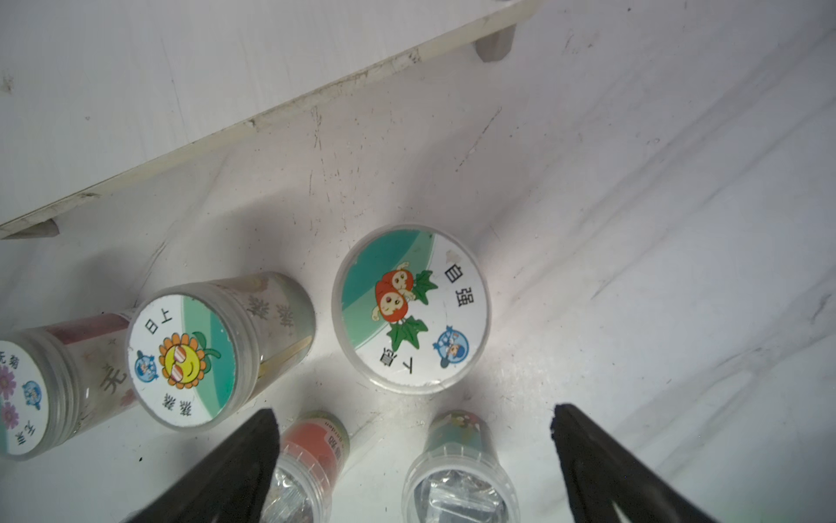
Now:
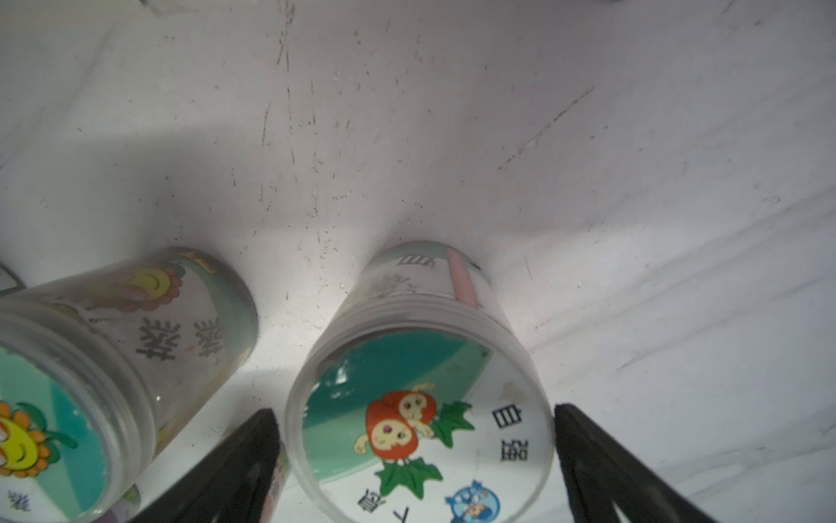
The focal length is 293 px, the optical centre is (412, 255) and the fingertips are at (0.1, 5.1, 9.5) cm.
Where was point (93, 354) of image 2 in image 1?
[229, 303]
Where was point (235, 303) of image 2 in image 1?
[299, 301]
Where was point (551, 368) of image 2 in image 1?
[537, 308]
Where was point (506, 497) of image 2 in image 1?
[469, 334]
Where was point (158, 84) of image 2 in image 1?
[251, 176]
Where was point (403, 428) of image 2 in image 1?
[397, 296]
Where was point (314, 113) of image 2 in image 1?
[338, 168]
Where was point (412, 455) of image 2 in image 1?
[406, 315]
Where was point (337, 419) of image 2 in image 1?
[359, 299]
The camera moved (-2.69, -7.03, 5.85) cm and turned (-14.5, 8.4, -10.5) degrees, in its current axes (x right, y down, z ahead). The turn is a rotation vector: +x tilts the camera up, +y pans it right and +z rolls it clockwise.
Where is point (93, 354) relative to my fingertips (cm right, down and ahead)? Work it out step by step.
In image 1: (229, 303)
Lens distortion: small
Corrected for the turn = (229, 303) rotated by (14.5, -8.4, 10.5) degrees = (162, 187)
Parallax in y = 187 − 354 = -167 px
Pixels from centre = 187 − 255 = -68 px
Depth = (focal length × move down − pixels from centre × move ahead) ÷ parallax = (293 × (-7.03) − (-68) × 5.85) ÷ (-167) = (-2059.79 − (-397.8)) ÷ (-167) = -1661.99 ÷ (-167) = 10.0 cm
Right of the camera ≈ -11.0 cm
Down from the camera ≈ 3.1 cm
From the fingertips = (right, down, depth) − fingertips = (-11.0, 3.1, 10.0) − (0.1, 5.1, 9.5) = (-11.1, -2.0, 0.5) cm
Would the fingertips close on that exact spot? no
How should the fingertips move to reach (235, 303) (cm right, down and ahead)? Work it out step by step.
In image 1: (299, 301)
Lens distortion: small
Corrected for the turn = (299, 301) rotated by (14.5, -8.4, 10.5) degrees = (246, 200)
Parallax in y = 200 − 303 = -103 px
Pixels from centre = 200 − 255 = -55 px
Depth = (focal length × move down − pixels from centre × move ahead) ÷ parallax = (293 × (-7.03) − (-55) × 5.85) ÷ (-103) = (-2059.79 − (-321.75)) ÷ (-103) = -1738.04 ÷ (-103) = 16.9 cm
Right of the camera ≈ -10.2 cm
Down from the camera ≈ 2.6 cm
From the fingertips = (right, down, depth) − fingertips = (-10.2, 2.6, 16.9) − (0.1, 5.1, 9.5) = (-10.3, -2.5, 7.4) cm
Would the fingertips close on that exact spot? no
